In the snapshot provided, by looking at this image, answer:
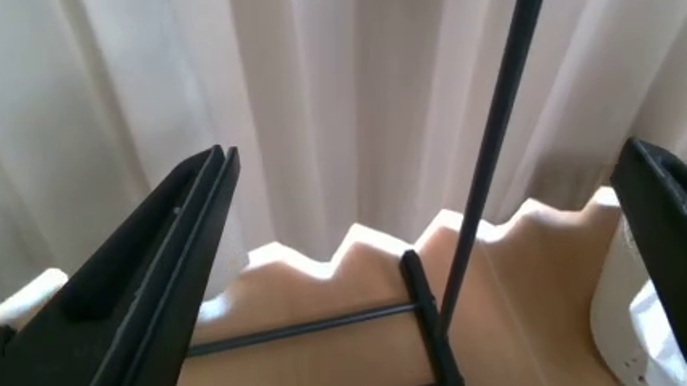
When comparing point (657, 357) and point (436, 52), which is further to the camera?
point (436, 52)

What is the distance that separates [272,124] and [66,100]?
0.273 metres

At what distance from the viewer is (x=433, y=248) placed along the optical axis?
1.131 meters

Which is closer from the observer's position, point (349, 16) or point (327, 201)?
point (349, 16)

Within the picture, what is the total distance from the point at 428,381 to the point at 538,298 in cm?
29.2

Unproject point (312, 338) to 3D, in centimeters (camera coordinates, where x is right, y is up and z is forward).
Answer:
(-5.3, -26.9, 99.8)

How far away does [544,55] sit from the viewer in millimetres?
816

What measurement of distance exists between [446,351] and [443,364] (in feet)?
0.084

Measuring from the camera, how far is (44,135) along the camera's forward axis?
2.460 feet

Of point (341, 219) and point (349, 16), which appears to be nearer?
point (349, 16)

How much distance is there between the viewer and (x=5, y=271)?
971 mm

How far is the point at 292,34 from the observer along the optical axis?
0.676 meters

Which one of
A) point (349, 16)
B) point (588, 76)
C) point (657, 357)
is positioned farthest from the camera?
point (588, 76)

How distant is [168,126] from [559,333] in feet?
2.590

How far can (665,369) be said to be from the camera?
2.047ft

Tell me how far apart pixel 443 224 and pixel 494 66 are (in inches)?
16.50

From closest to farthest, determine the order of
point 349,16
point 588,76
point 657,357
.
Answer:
point 657,357 < point 349,16 < point 588,76

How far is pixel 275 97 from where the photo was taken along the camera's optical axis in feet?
2.542

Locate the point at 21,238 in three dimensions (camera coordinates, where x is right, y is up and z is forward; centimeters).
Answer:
(-52.6, -7.5, 91.8)

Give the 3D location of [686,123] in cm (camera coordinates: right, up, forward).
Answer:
(71.0, 14.5, 103.4)

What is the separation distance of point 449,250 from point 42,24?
0.820 m

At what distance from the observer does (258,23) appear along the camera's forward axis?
691 millimetres

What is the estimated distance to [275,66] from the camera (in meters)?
0.733
